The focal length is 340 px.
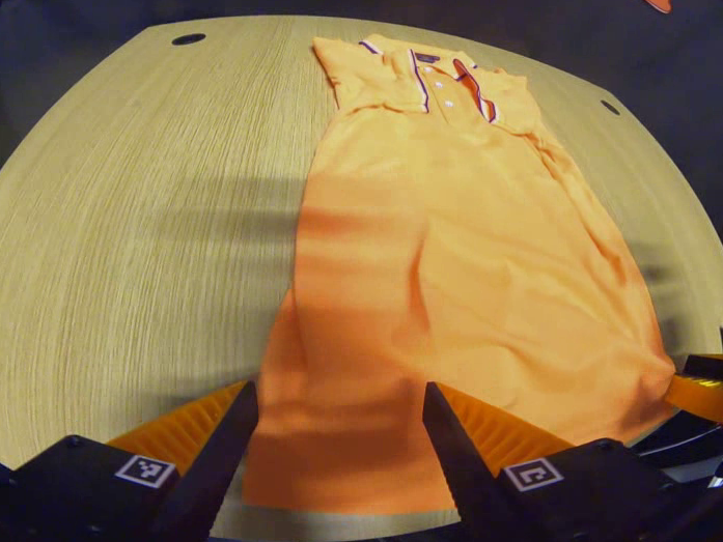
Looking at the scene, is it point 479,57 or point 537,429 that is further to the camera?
point 479,57

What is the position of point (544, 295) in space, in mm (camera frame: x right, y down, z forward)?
(140, 23, 227)

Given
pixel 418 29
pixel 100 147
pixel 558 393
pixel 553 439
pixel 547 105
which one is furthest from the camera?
pixel 418 29

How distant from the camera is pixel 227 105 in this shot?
0.281 meters

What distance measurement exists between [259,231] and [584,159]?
41.0cm

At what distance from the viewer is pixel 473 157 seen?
28.8 centimetres

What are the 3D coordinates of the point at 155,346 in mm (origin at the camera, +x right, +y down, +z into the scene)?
(-129, 56, 176)

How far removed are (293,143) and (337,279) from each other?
150mm

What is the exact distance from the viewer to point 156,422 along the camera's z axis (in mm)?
96

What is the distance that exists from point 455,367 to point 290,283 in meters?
0.122

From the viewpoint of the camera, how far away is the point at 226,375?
0.587ft

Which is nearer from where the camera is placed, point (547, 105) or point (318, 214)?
point (318, 214)

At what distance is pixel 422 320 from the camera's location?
20.6 cm

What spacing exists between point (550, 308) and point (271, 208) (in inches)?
8.95

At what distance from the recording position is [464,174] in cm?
27.4

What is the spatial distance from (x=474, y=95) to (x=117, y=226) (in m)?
0.422

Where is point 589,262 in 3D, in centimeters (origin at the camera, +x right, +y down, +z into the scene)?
(20.8, -0.6, 25.1)

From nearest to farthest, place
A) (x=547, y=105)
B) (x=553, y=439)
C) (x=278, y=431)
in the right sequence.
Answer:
1. (x=553, y=439)
2. (x=278, y=431)
3. (x=547, y=105)

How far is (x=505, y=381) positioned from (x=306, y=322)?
137 mm

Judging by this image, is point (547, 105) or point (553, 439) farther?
point (547, 105)

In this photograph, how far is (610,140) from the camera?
39.7 cm

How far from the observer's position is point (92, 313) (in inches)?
6.83

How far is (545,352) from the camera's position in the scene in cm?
20.5
